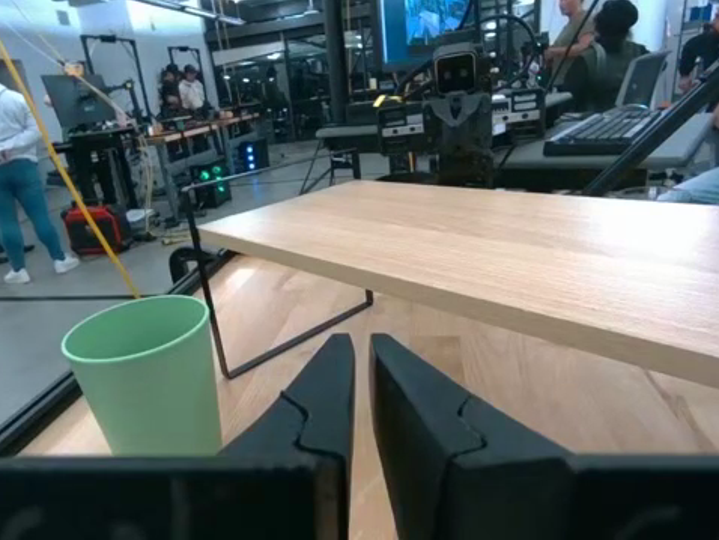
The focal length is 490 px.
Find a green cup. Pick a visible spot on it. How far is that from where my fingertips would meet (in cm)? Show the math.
Where the fingertips would meet: pixel (362, 361), depth ≈ 11.0 cm
Green cup: pixel (173, 403), depth ≈ 27.9 cm
Ahead = object depth − fingertip depth = 27.9 − 11.0 = 16.9 cm
Right of the fingertips ≈ -9.2 cm
Down from the fingertips ≈ 5.4 cm
Straight-line distance = √(ahead² + right² + down²) = √(16.9² + (-9.2)² + 5.4²) = 20.0 cm
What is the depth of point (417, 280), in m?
0.243
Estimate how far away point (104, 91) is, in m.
4.265
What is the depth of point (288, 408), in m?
0.070
